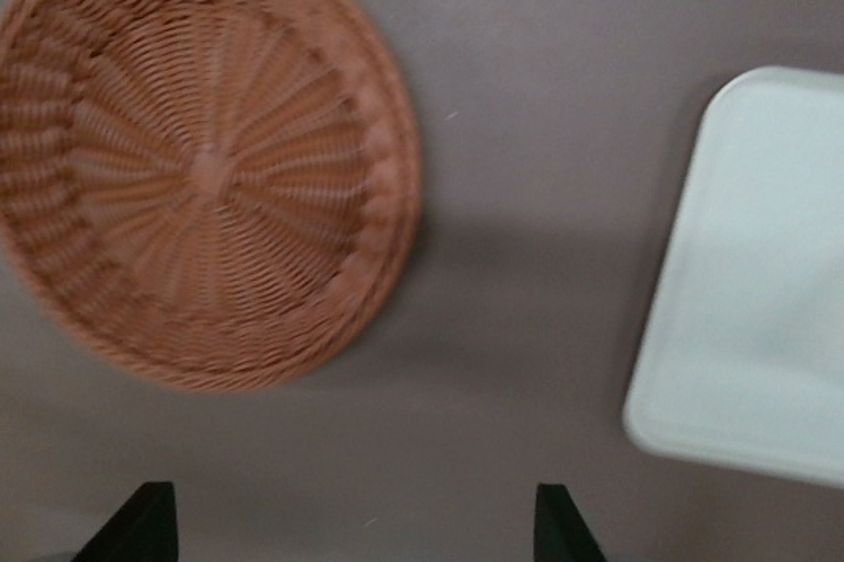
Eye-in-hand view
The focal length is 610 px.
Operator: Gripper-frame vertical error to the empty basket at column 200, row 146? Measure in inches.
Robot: up by 4
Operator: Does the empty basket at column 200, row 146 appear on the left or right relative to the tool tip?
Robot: left
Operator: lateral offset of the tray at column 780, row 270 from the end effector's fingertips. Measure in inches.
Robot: right by 10
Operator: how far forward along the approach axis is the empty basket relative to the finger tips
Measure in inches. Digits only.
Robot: 11
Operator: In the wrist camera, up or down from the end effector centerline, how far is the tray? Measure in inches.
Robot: up by 1
